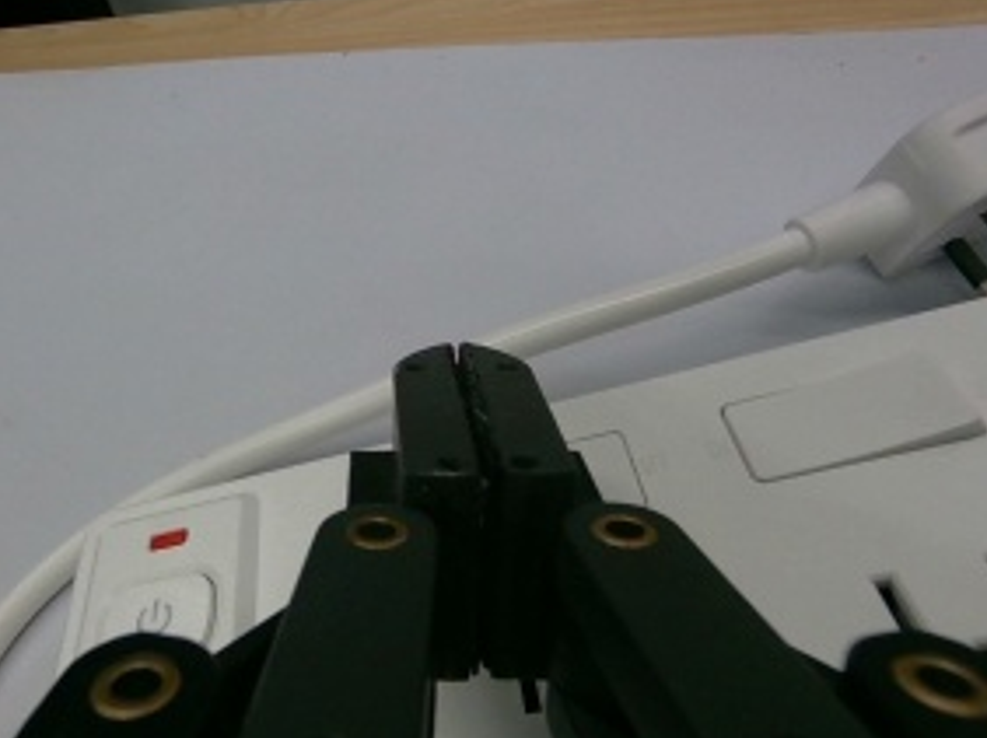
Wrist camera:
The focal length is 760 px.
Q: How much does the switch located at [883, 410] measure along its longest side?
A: I'd guess 0.03 m.
